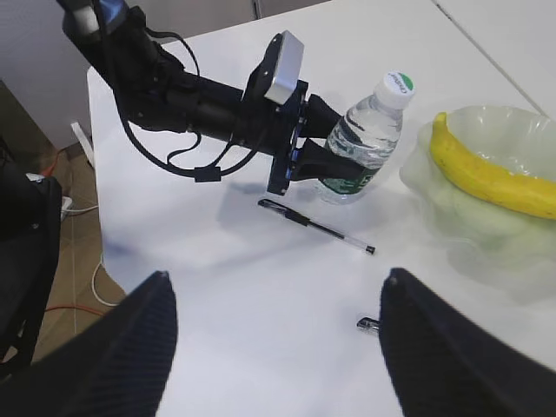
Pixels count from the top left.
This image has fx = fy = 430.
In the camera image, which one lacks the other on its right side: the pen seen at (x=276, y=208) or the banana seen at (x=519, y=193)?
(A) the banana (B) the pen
(A)
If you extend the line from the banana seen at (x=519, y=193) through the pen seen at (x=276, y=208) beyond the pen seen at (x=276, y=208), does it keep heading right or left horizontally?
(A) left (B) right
(A)
